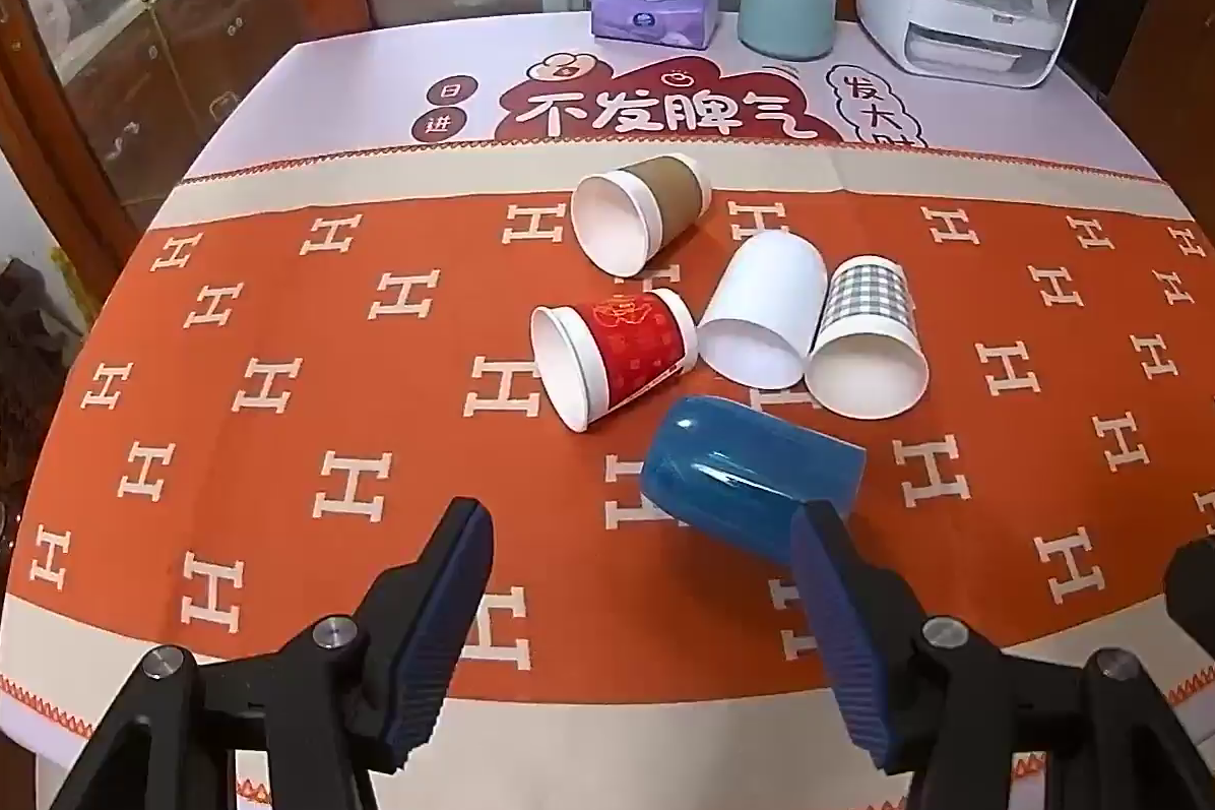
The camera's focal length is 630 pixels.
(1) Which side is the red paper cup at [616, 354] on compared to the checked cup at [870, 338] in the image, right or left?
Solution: left
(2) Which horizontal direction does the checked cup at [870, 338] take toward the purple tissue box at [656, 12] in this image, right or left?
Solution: left
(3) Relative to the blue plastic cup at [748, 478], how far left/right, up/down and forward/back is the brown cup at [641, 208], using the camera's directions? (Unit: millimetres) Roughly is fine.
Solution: left by 51 mm, up by 149 mm, forward by 106 mm
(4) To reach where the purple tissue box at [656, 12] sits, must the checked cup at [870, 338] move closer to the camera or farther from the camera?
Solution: farther
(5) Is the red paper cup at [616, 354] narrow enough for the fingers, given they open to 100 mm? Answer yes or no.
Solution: yes
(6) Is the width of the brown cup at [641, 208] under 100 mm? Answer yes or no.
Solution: yes
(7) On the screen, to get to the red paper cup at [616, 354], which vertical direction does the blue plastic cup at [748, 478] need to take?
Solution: up
